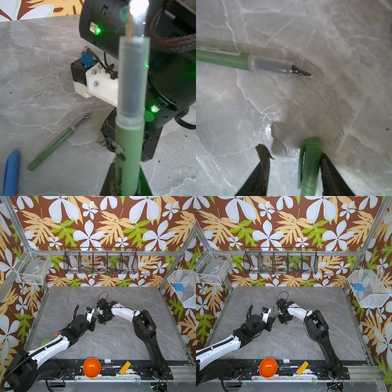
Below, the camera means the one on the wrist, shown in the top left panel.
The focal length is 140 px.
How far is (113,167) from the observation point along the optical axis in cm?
8.8

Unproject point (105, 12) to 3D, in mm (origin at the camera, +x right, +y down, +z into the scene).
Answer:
(6, -55, 96)

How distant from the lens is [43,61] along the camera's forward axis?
1.209ft

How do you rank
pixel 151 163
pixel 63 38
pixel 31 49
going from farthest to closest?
pixel 63 38
pixel 31 49
pixel 151 163

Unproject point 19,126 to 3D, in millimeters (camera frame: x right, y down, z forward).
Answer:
(-134, 46, 282)

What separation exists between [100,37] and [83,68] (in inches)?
3.45

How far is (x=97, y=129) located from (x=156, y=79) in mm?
180

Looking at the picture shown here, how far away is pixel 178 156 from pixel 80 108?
212 millimetres

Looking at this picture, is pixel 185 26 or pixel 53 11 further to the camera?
pixel 53 11

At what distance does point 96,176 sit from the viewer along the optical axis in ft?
0.777

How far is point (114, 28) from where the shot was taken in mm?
98

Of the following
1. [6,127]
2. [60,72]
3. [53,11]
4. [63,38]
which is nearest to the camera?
[6,127]

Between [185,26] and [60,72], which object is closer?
[185,26]

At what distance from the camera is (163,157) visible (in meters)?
0.250

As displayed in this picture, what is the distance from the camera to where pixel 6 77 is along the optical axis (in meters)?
0.340

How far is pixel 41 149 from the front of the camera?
10.24 inches

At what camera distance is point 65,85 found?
333 mm

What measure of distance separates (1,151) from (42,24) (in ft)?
1.112

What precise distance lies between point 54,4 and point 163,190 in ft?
1.745

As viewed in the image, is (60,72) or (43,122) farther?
(60,72)

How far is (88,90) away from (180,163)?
211mm

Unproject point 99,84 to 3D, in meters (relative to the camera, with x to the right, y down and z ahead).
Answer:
(0.003, -0.017, 0.189)

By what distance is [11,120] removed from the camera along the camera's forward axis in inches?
11.30
